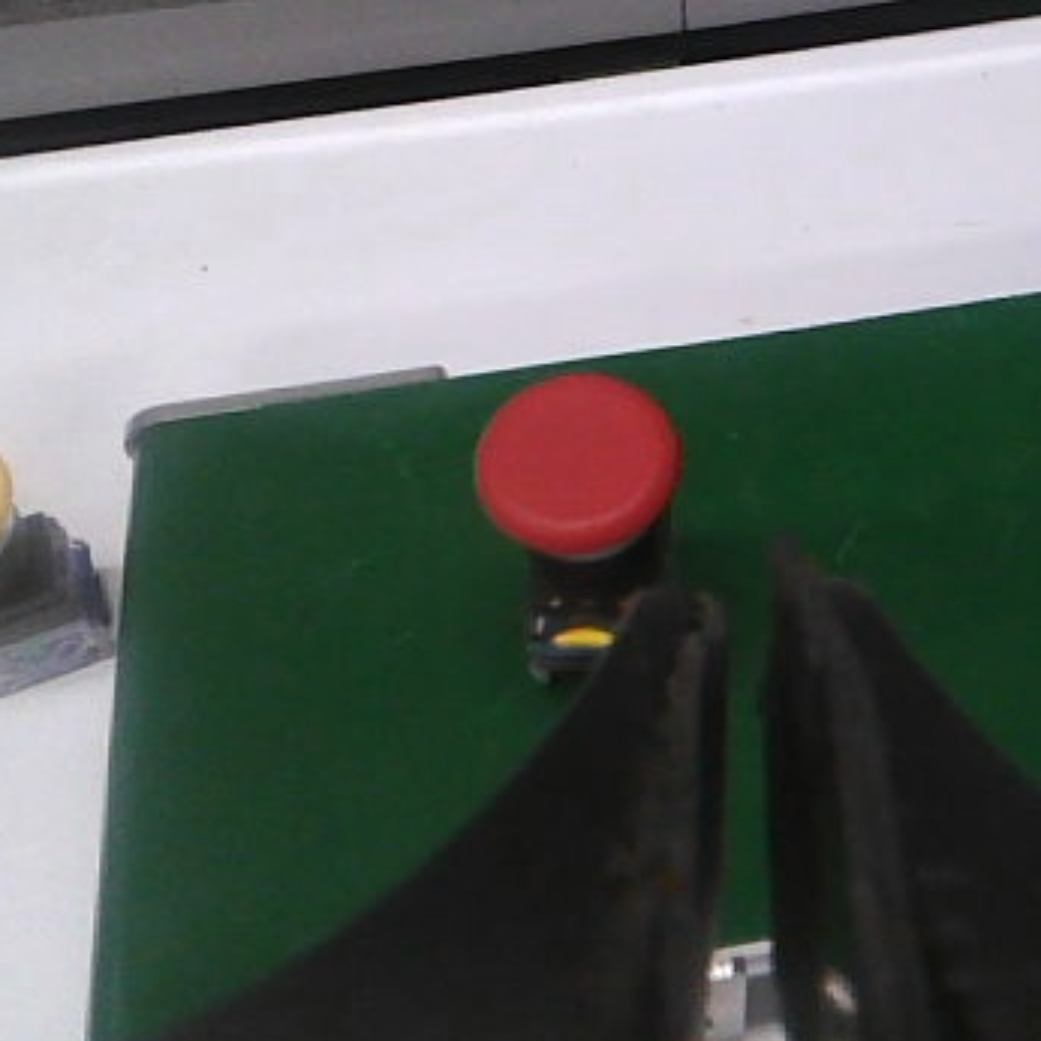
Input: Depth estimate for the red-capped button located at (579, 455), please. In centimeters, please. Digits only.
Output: 28.7
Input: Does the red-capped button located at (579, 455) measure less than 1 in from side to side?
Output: Nope.
